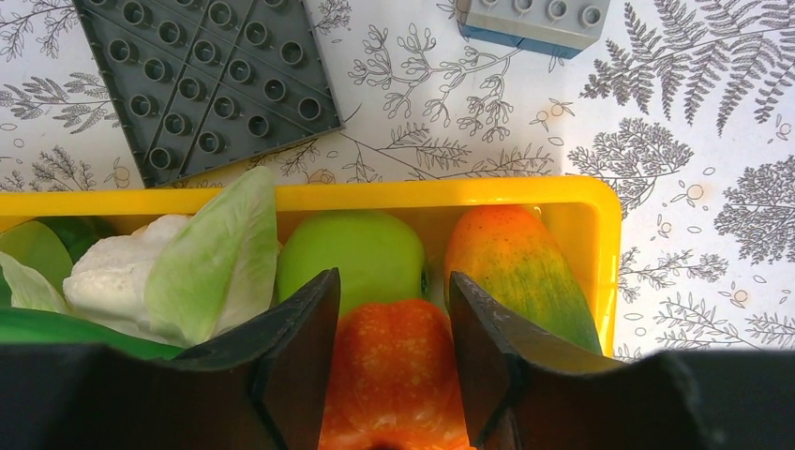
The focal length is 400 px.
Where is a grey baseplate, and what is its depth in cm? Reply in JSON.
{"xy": [211, 80], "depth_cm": 23.4}
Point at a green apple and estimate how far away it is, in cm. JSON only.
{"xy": [352, 257], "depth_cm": 17.9}
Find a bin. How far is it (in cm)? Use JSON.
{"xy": [487, 195], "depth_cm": 18.1}
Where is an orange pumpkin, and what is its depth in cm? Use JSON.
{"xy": [392, 375], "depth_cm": 12.6}
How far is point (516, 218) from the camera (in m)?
0.187
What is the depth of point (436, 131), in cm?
23.9
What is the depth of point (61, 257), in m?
0.208
